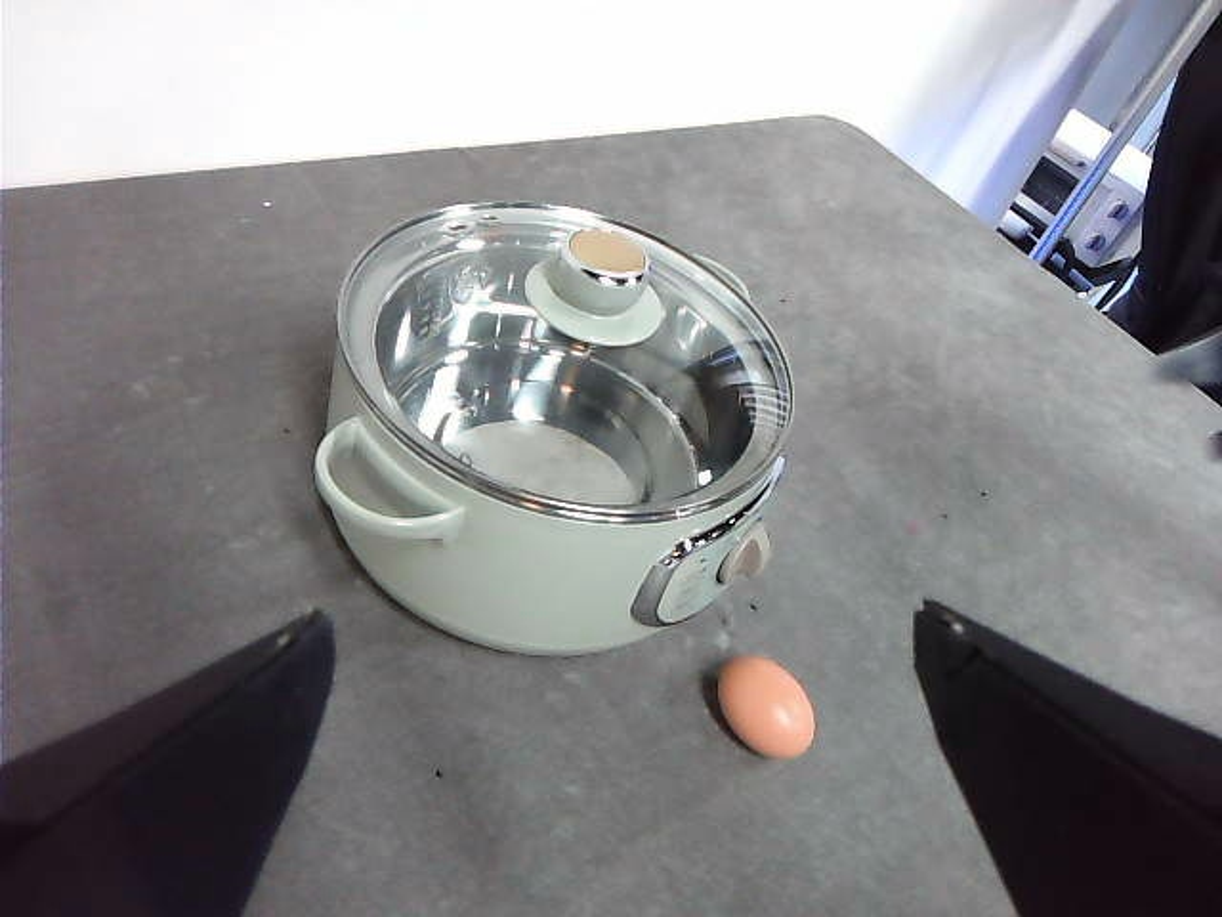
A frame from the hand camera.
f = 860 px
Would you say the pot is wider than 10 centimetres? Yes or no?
yes
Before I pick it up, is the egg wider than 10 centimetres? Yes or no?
no
